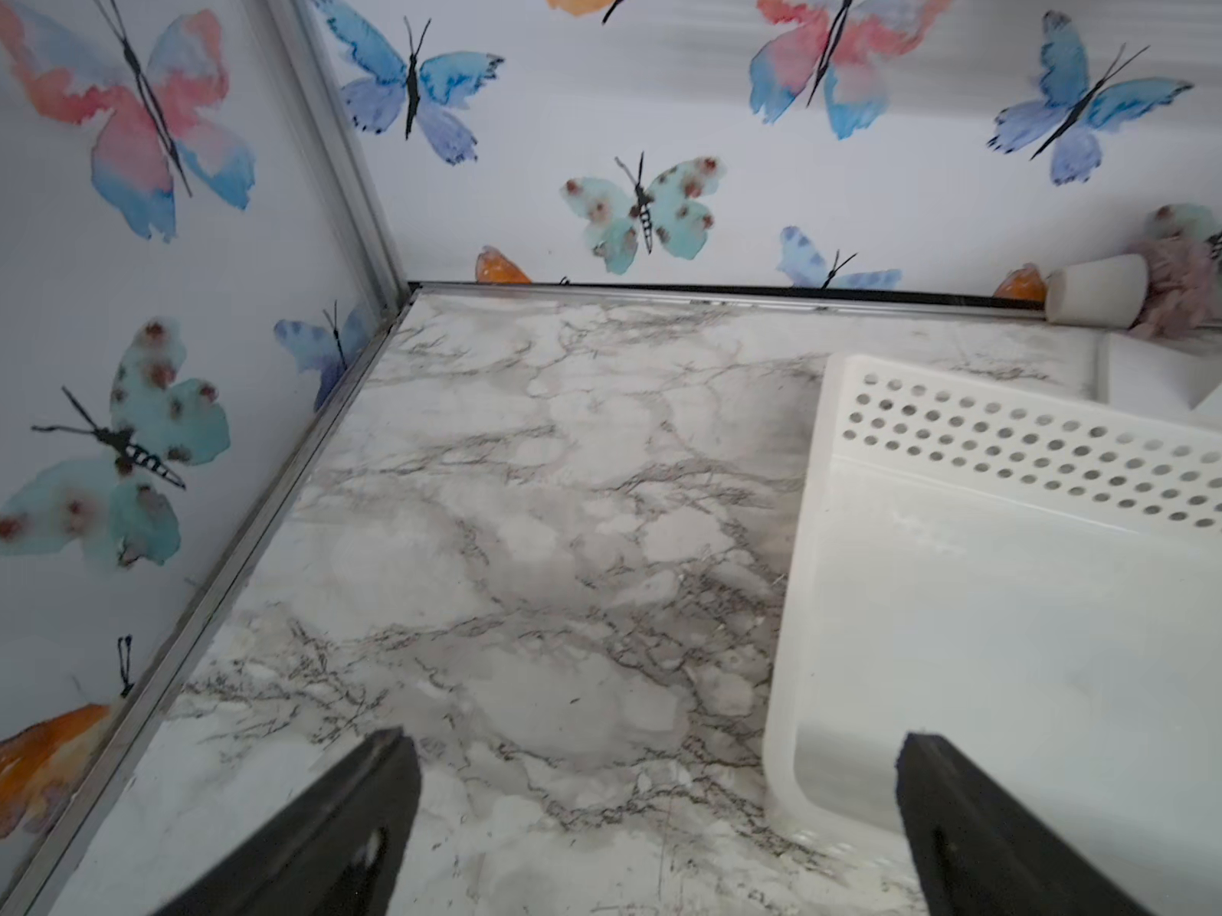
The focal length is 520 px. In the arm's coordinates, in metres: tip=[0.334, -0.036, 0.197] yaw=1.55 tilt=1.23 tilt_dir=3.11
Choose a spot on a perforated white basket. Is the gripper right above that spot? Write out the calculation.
Perforated white basket: at (1089, 588)
Going straight down, the gripper lands at: (642, 891)
Offset right in the image ≈ 0.261 m
Offset up in the image ≈ 0.131 m
Image right, in the arm's axes = (cos(yaw), sin(yaw)) = (cos(1.55), sin(1.55)) = (0.021, 1.000)
Image up, in the arm's axes = (-sin(yaw), cos(yaw)) = (-1.000, 0.021)
Move = offset right · image right + offset up · image up = 0.261 · (0.021, 1.000) + 0.131 · (-1.000, 0.021) = (-0.126, 0.264) m
Target = tip + move = (0.334, -0.036) + (-0.126, 0.264) = (0.208, 0.228) m
Length of the move = √((-0.126)² + 0.264²) = 0.293 m
Lined up (within 0.02 m)? 0.293 ≥ 0.02, so no
